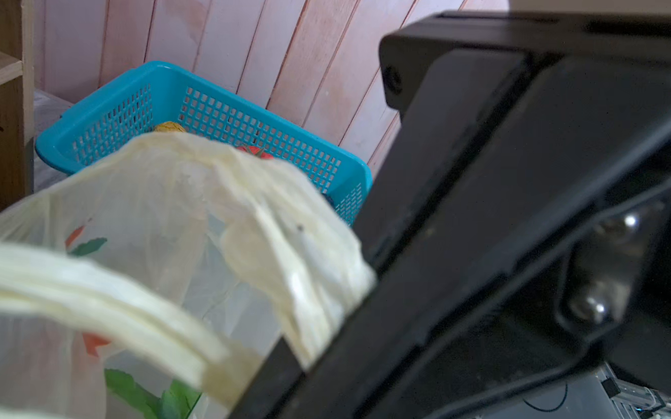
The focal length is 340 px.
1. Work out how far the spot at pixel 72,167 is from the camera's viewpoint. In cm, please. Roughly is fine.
32
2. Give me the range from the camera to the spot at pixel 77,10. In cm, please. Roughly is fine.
53
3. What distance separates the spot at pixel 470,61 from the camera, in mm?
65
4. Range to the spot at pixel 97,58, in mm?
570
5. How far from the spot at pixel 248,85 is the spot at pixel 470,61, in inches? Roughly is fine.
22
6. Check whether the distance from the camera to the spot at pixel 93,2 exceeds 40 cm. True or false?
True.
